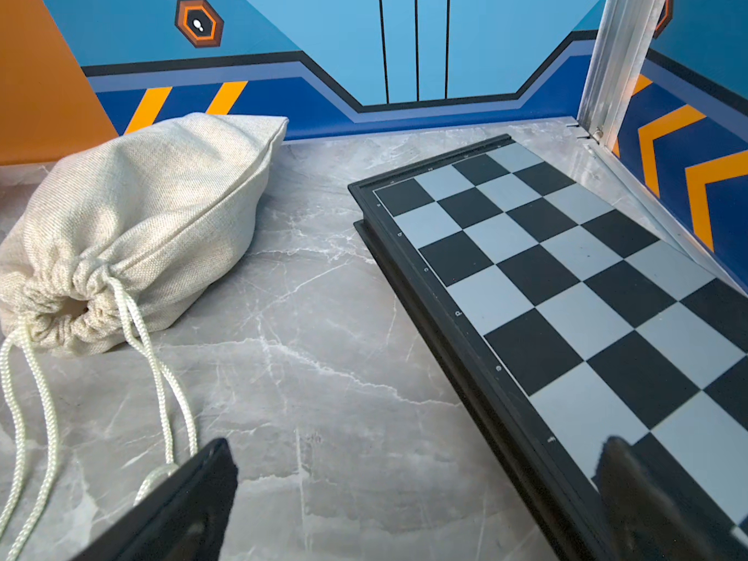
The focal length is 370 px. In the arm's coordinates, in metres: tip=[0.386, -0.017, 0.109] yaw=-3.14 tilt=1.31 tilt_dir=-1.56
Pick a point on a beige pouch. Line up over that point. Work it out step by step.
Beige pouch: at (136, 224)
Going straight down, the gripper lands at: (423, 554)
Offset right in the image ≈ -0.163 m
Offset up in the image ≈ 0.127 m
Image right, in the arm's axes = (cos(yaw), sin(yaw)) = (cos(-3.14), sin(-3.14)) = (-1.000, -0.002)
Image up, in the arm's axes = (-sin(yaw), cos(yaw)) = (0.002, -1.000)
Move = offset right · image right + offset up · image up = -0.163 · (-1.000, -0.002) + 0.127 · (0.002, -1.000) = (0.163, -0.127) m
New position = tip + move = (0.386, -0.017) + (0.163, -0.127) = (0.549, -0.144) m
Distance to move = √(0.163² + (-0.127)²) = 0.207 m
Already lined up (within 0.02 m)? 0.207 ≥ 0.02, so no
